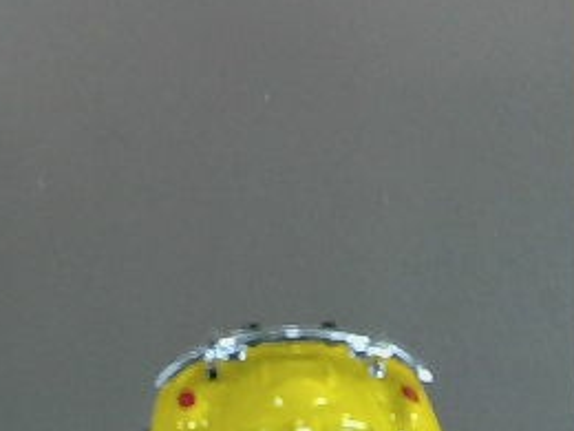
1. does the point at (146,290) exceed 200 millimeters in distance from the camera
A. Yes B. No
A. Yes
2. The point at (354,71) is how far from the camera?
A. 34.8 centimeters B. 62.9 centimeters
A. 34.8 centimeters
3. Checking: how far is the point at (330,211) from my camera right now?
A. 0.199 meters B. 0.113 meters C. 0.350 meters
C. 0.350 meters
